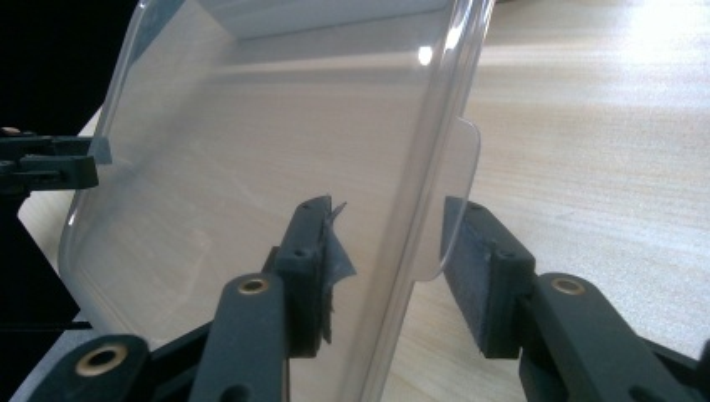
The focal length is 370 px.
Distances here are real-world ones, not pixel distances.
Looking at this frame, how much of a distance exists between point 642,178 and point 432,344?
0.09 meters

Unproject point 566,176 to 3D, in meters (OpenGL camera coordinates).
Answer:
(0.077, 0.009, -0.132)

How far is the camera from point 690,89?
0.407ft

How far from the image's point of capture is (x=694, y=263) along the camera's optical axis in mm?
103

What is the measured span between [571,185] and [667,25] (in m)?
0.07

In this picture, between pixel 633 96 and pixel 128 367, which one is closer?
pixel 128 367

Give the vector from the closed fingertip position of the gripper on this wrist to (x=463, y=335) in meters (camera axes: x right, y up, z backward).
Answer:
(0.028, -0.040, -0.012)

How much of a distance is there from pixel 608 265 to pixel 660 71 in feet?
0.25

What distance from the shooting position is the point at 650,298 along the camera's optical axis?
10.4cm

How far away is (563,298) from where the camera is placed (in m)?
0.07

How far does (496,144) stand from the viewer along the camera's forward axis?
0.500 feet

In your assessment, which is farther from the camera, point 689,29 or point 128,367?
point 689,29

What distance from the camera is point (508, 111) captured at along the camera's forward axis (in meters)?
0.16

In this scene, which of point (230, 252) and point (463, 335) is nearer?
point (463, 335)

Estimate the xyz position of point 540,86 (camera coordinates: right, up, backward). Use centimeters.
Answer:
(7.9, 4.9, -15.5)

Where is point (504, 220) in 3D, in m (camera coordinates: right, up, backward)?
(0.056, -0.007, -0.136)

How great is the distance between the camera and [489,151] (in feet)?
0.50

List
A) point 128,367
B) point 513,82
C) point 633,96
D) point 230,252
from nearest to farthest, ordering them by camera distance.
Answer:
point 128,367, point 633,96, point 513,82, point 230,252

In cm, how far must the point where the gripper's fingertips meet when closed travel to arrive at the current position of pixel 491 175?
6.0

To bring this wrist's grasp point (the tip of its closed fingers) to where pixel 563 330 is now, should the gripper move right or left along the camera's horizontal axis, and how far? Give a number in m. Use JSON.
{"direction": "right", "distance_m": 0.025}

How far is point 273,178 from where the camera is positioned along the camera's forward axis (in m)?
0.22

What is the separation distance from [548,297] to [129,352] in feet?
0.24

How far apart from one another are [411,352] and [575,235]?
0.228 ft

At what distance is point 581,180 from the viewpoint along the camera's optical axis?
129mm

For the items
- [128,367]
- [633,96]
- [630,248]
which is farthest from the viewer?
[633,96]

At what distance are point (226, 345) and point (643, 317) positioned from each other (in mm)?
113

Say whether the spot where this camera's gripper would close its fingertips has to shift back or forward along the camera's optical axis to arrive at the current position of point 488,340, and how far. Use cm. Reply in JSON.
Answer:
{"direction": "back", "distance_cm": 3.6}
